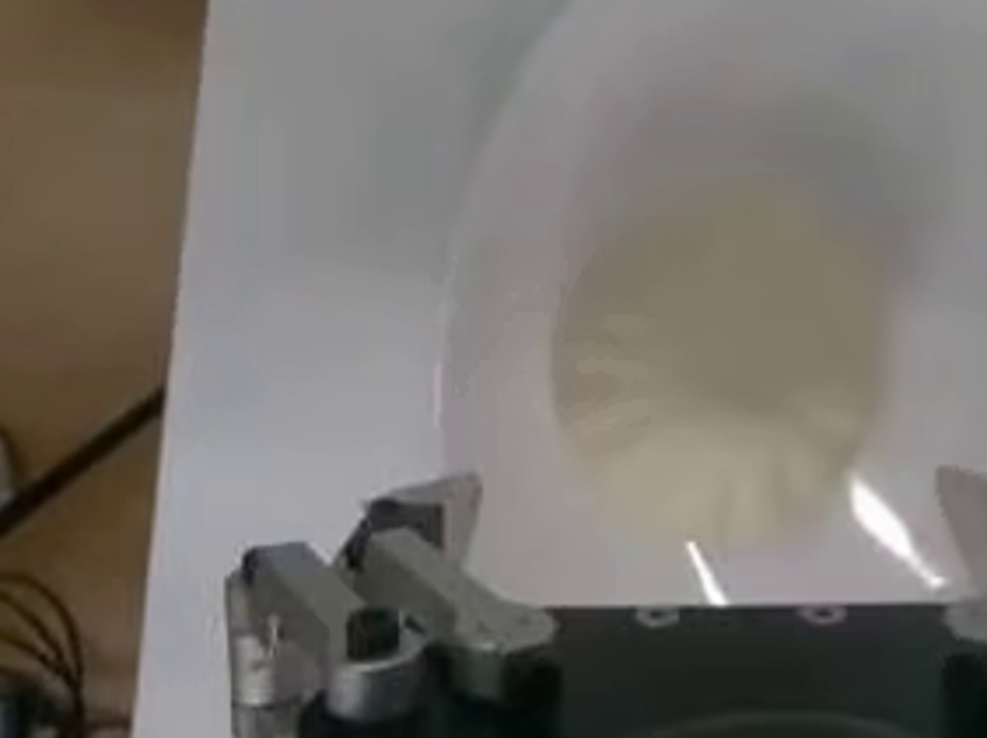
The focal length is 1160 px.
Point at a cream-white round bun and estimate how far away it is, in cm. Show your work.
Position in the image: (722, 358)
Edges: (583, 453), (875, 281)
Apparent size = √((875 - 583)² + (453 - 281)²) = 339 px
Actual size ≈ 8.2 cm
Depth = focal length × actual size / apparent size = 1160 × 8.2 / 339 = 28.1 cm
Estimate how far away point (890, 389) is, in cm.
28.1
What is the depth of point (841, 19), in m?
0.269
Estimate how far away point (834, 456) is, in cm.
28.2
